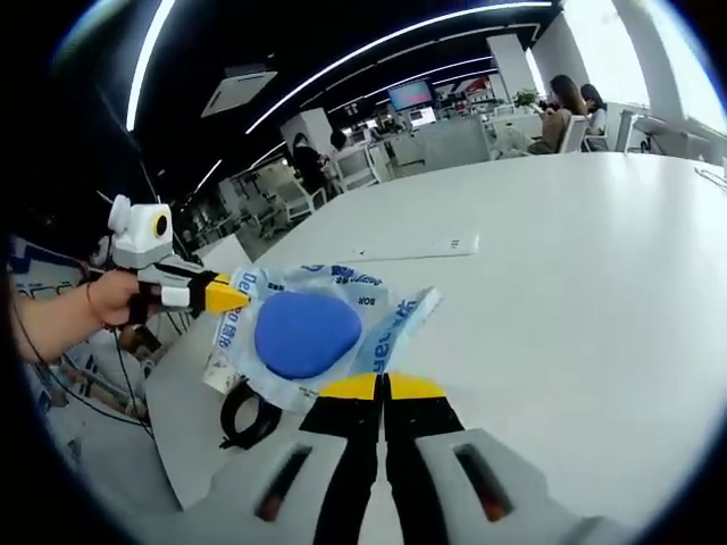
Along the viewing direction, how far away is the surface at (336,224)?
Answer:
Somewhere near 30.8 inches.
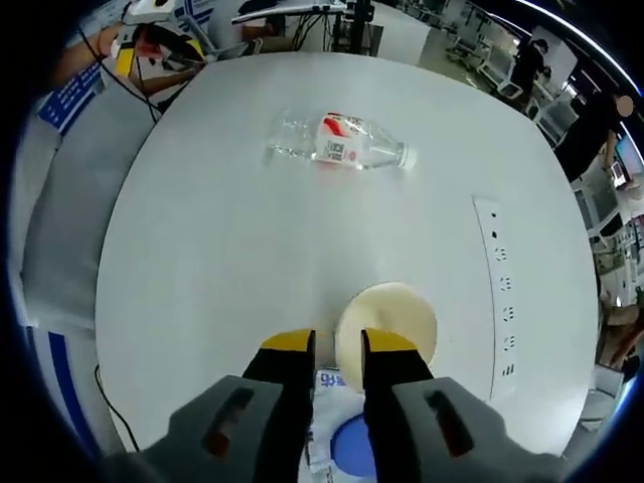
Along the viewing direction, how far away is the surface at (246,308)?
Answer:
Somewhere near 7.4 inches.
